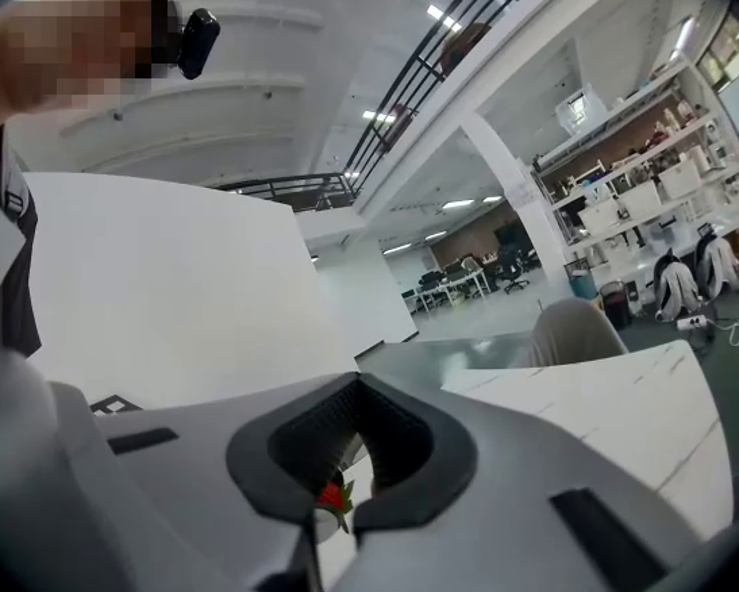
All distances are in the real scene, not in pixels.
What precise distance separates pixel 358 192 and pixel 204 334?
12.373 ft

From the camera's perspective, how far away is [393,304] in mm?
4921

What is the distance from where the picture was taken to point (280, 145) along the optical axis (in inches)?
177.83

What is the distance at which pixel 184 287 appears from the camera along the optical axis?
0.909 metres

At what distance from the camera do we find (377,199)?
309.4cm

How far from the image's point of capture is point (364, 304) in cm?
462.6

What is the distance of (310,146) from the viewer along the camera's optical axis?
4279mm

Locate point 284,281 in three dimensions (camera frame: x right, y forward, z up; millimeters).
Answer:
(-569, 1298, 89)

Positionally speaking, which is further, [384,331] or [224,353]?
[384,331]

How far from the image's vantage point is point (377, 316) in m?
4.697

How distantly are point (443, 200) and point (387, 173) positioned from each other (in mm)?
2375

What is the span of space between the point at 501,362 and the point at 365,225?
2.994 metres

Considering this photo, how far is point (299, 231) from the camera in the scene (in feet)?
4.893

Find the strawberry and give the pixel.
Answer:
(331, 496)

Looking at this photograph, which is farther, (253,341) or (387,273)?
(387,273)

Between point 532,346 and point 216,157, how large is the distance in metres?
6.811

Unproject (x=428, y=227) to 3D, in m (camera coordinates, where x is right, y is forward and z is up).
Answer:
(1.753, 5.641, 1.981)

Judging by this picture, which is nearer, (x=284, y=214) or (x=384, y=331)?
(x=284, y=214)
